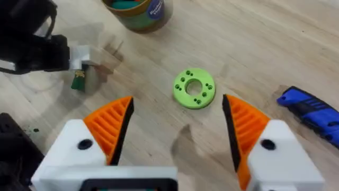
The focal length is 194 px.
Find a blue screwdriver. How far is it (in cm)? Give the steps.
Position in the image: (310, 108)
Edges: (306, 125), (324, 101)
Size in the image = sqrt((324 - 306)^2 + (125 - 101)^2) = 30 px
Actual size: about 5.1 cm
Depth = focal length * actual size / size in the image = 194 * 5.1 / 30 = 33.0 cm
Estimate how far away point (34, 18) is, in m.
0.307
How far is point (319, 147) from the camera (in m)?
0.350
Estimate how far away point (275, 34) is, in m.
0.421
